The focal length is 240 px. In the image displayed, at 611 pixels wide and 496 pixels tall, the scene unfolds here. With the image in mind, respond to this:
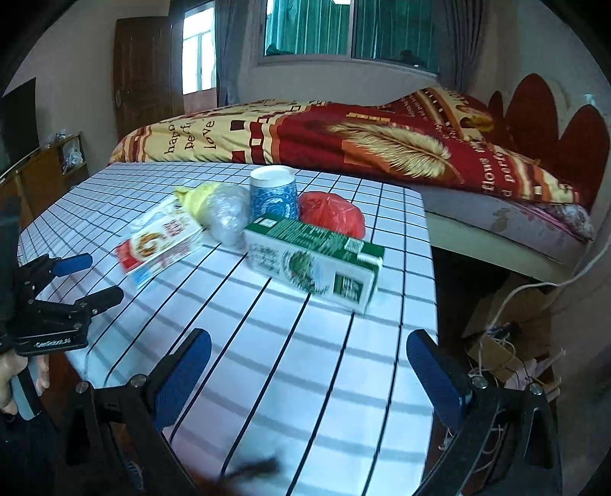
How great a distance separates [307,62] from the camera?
143.4cm

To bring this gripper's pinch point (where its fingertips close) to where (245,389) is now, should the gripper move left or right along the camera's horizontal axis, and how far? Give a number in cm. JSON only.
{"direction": "left", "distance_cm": 4.8}

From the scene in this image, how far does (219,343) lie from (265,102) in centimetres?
184.3

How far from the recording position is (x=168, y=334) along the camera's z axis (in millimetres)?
183

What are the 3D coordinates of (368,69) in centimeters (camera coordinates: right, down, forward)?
(48.2, -153.9, 134.4)

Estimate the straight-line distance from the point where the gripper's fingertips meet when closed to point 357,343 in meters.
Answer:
0.075

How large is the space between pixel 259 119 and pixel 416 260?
56.2 centimetres

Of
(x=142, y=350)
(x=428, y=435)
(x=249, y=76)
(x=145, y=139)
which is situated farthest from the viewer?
(x=249, y=76)

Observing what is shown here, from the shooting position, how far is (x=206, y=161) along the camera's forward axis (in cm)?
59.3

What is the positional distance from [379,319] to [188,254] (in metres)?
0.237

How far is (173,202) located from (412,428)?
1.288 ft

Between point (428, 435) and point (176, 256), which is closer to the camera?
point (428, 435)

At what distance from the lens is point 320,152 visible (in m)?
0.501

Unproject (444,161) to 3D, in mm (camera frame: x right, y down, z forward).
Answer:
(311, -231, 433)

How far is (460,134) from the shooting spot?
0.710m

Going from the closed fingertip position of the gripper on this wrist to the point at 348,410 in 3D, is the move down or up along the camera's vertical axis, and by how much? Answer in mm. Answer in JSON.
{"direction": "down", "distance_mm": 69}

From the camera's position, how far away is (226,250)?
280mm

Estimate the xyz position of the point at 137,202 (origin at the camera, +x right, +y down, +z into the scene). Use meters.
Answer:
(-0.374, -0.132, 0.401)

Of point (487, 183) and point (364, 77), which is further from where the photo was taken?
point (364, 77)

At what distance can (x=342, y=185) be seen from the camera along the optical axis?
43.5cm

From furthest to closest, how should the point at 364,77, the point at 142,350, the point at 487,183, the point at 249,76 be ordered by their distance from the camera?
the point at 249,76 > the point at 364,77 > the point at 487,183 > the point at 142,350

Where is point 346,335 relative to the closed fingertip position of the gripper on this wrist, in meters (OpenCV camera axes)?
(0.032, 0.025, 0.062)

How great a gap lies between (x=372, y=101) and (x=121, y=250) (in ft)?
6.345

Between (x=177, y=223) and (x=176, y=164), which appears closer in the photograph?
(x=177, y=223)

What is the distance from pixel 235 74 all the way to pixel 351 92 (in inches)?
42.61

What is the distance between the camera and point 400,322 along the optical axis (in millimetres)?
200

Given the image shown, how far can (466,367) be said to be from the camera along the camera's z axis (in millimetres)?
557
